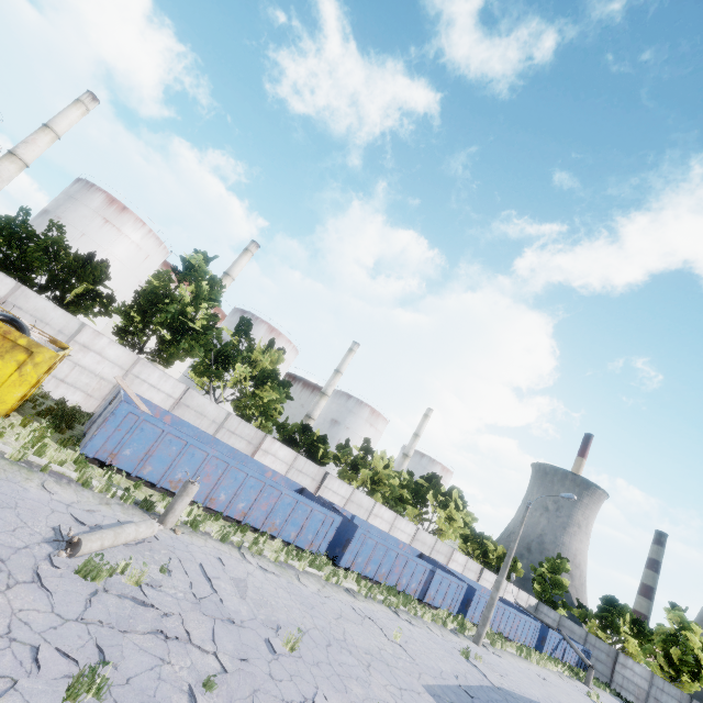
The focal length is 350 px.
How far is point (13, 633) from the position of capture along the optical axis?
4.88m

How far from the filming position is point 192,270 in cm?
2269

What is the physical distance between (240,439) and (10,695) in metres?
18.1

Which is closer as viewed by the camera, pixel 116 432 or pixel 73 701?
pixel 73 701

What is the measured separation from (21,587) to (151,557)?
3.33 meters

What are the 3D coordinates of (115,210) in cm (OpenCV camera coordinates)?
(-2820, -1689, 4206)

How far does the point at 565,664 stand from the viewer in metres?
31.9

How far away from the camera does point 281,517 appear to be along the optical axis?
16.2 m

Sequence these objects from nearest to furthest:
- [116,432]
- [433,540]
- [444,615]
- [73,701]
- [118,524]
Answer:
[73,701]
[118,524]
[116,432]
[444,615]
[433,540]

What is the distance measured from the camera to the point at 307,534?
17.0 meters

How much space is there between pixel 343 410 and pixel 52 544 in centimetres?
5914

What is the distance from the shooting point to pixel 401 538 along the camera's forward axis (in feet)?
99.6

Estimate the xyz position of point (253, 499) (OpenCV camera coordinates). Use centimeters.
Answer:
(-430, 647, 1539)

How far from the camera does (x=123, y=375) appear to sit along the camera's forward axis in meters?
18.4

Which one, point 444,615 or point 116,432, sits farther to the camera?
point 444,615

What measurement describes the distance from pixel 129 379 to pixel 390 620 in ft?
56.4

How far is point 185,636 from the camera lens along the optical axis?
676cm

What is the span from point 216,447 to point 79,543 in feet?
38.4

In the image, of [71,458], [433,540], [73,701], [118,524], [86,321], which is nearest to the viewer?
[73,701]

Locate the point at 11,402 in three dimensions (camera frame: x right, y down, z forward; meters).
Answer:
(-10.25, 1.54, 10.60)

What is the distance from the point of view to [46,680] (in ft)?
14.9

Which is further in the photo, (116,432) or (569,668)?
(569,668)

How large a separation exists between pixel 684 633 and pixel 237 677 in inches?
2089
